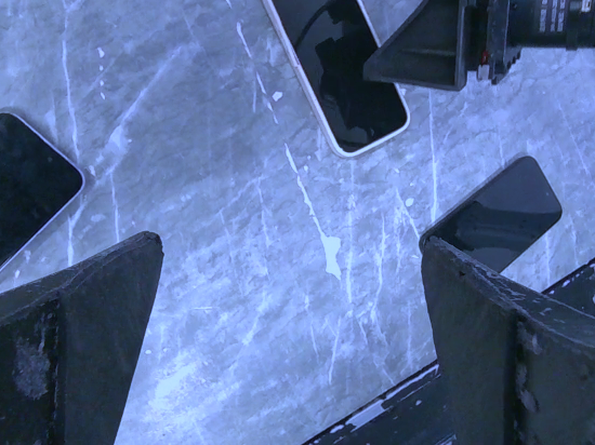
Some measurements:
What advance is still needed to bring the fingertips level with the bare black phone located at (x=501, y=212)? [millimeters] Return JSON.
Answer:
{"answer_mm": 172}
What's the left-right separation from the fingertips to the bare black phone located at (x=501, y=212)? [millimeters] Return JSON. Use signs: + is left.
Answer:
{"left_mm": -179}
